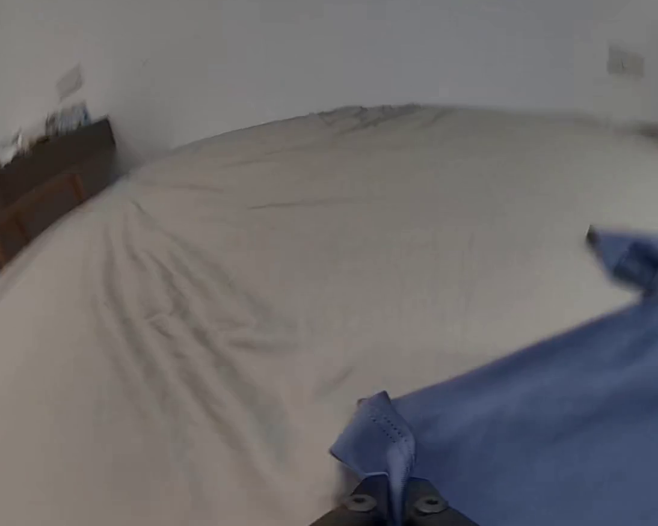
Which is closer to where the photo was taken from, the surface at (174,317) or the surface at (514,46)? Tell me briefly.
The closer one is the surface at (174,317).
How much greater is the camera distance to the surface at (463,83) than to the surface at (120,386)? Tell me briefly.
My estimate is 804 mm.
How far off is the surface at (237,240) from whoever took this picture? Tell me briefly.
It's roughly 409 mm from the lens.
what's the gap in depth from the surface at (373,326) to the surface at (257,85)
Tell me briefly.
871 mm behind.
